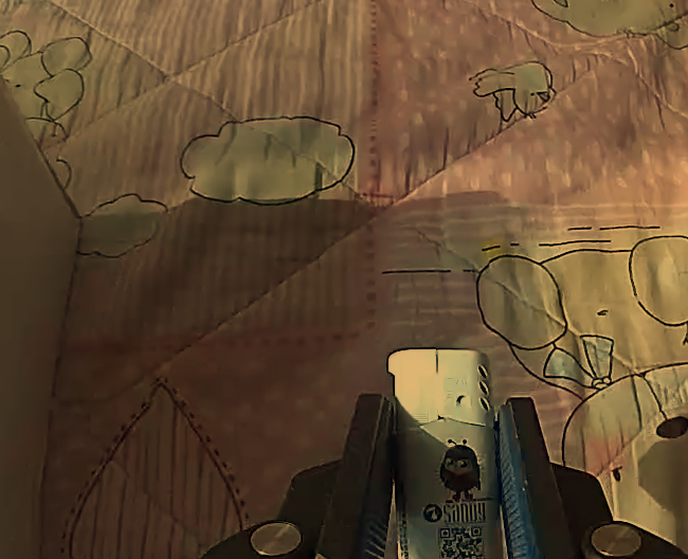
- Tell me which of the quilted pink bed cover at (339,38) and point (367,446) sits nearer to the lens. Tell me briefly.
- That would be point (367,446).
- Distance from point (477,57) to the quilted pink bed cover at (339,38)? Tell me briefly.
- Approximately 62 millimetres.
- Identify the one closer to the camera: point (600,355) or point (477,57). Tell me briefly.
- Point (600,355) is nearer the lens.
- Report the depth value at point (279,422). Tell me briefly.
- Point (279,422) sits about 196 millimetres away.
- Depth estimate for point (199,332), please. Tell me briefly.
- The camera is 211 millimetres from point (199,332).
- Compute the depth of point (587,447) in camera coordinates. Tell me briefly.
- About 185 millimetres.
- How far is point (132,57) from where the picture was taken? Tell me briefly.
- Close to 277 millimetres.
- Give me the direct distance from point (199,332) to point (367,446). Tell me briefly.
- ~120 millimetres
